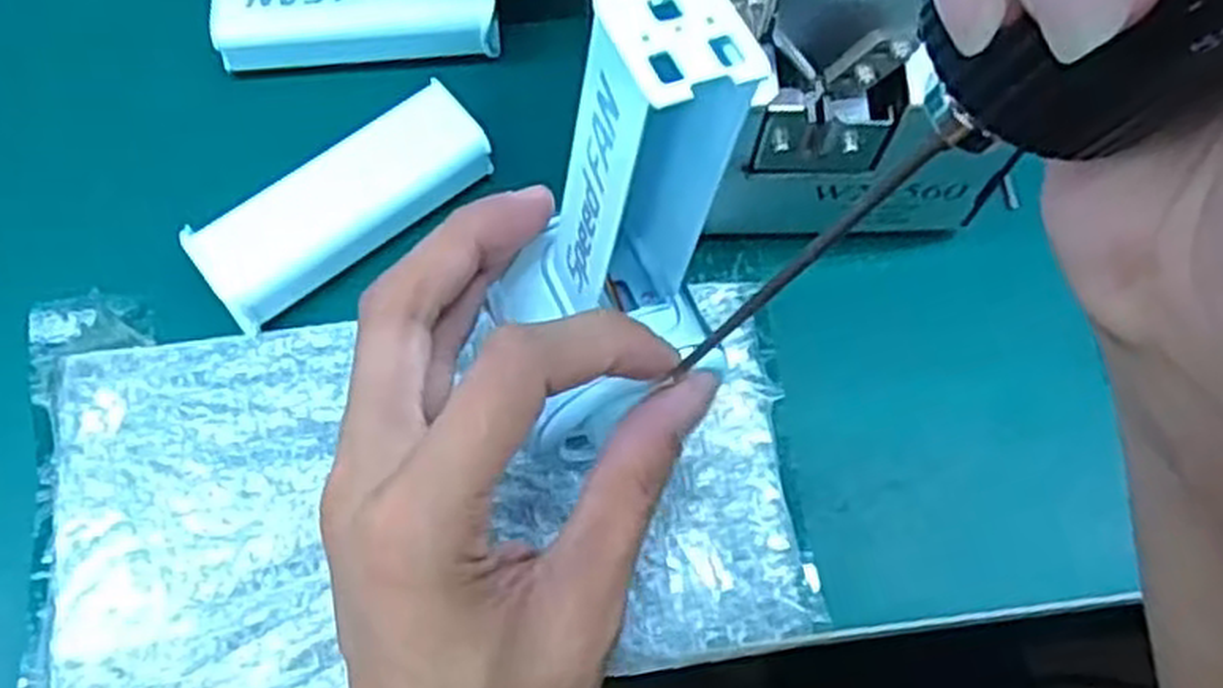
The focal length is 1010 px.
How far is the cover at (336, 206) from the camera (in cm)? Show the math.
Edge pixels: (209, 287), (468, 111)
Actual span ~ 10.3 cm
Apparent span = sqrt((468 - 209)**2 + (287 - 111)**2) = 313 px
Distance from the camera = focal length * actual span / apparent span = 1010 * 10.3 / 313 = 33.2 cm
